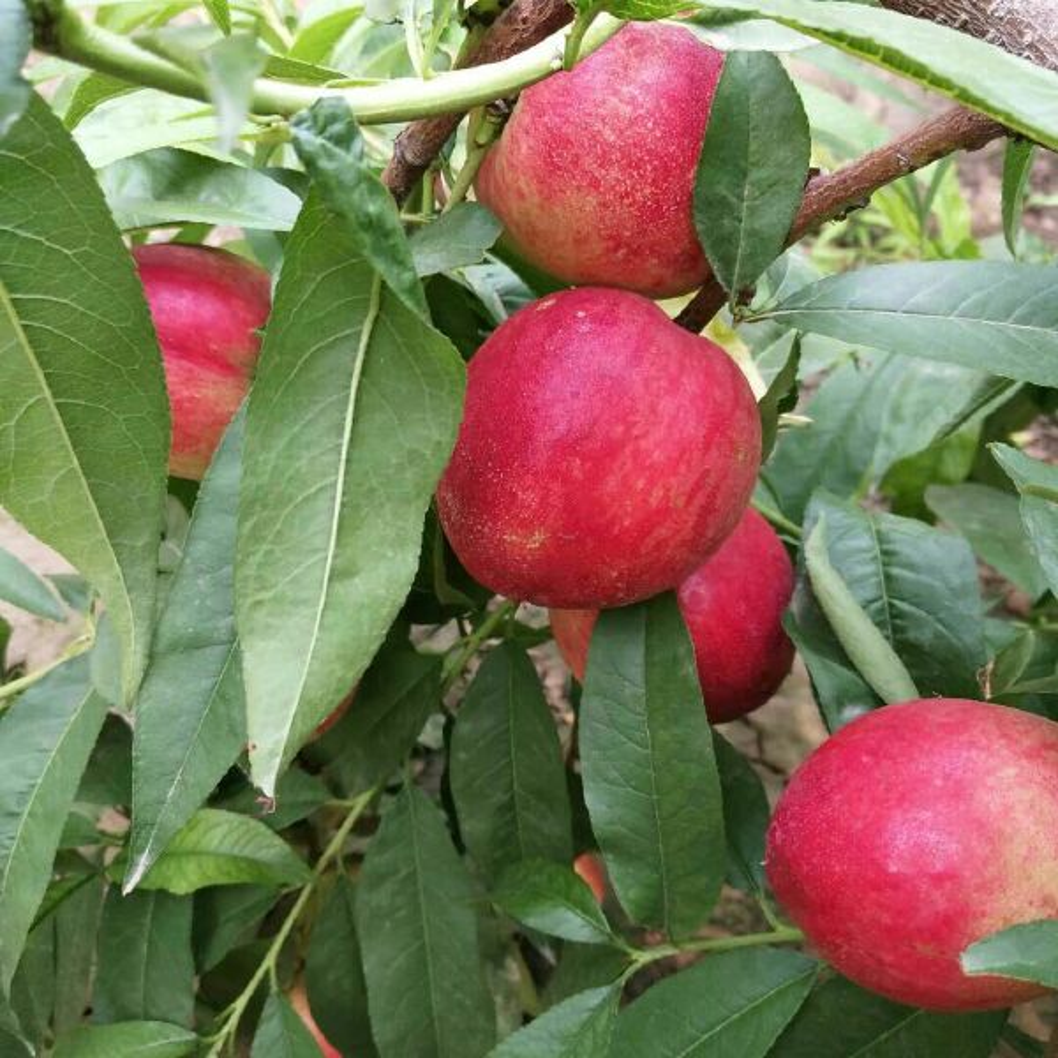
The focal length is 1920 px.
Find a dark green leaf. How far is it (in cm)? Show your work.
Pixel: (342, 471)
Edge pixels: (274, 789), (348, 228)
Apparent size = sqrt((348 - 274)^2 + (789 - 228)^2) = 566 px
Physical size: about 10.6 cm
Distance = focal length * physical size / apparent size = 1920 * 10.6 / 566 = 36.0 cm
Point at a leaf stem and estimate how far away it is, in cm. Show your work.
Pixel: (288, 928)
Edge pixels: (210, 1055), (369, 790)
Apparent size = sqrt((369 - 210)^2 + (1055 - 790)^2) = 309 px
Physical size: about 7.9 cm
Distance = focal length * physical size / apparent size = 1920 * 7.9 / 309 = 49.1 cm
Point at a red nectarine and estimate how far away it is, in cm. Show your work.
Pixel: (596, 454)
Edge pixels: (484, 584), (699, 337)
Apparent size = sqrt((699 - 484)^2 + (584 - 337)^2) = 327 px
Physical size: about 6.7 cm
Distance = focal length * physical size / apparent size = 1920 * 6.7 / 327 = 39.3 cm
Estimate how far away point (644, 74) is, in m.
0.40
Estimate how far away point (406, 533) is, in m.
0.36
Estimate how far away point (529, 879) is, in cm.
46.4
